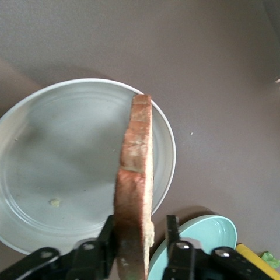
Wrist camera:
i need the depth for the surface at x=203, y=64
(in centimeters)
about 29.1 centimeters
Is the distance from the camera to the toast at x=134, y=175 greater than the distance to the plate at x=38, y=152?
no
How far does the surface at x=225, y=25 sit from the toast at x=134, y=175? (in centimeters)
about 26.3 centimeters
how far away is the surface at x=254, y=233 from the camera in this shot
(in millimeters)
about 516 millimeters
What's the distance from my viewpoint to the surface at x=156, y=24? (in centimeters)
about 24.5 centimeters
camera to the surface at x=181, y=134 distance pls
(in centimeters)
about 31.2 centimeters
